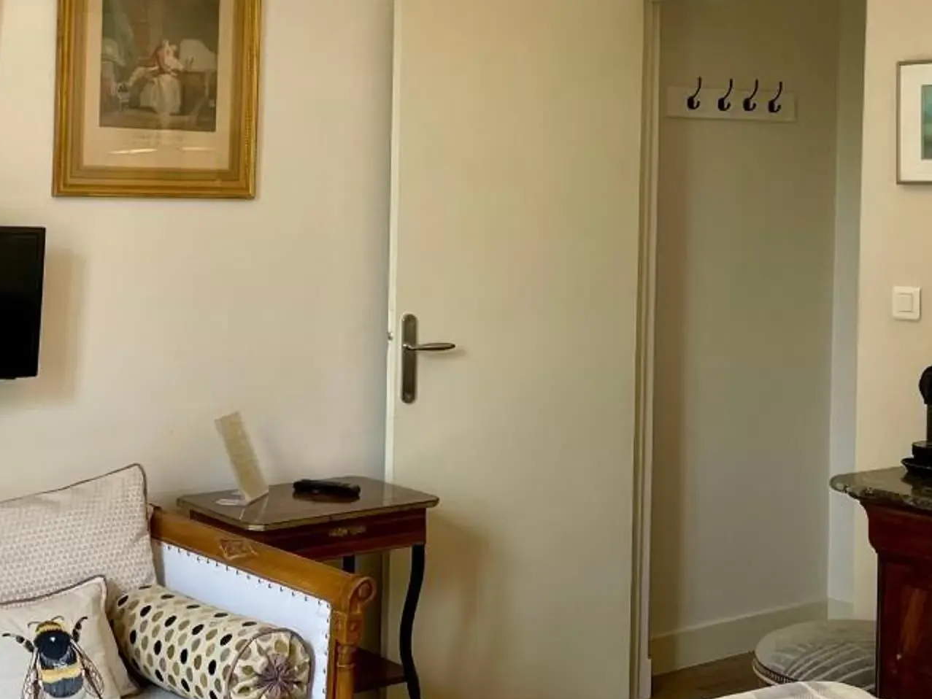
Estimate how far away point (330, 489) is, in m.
4.04
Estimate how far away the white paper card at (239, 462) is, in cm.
379.5
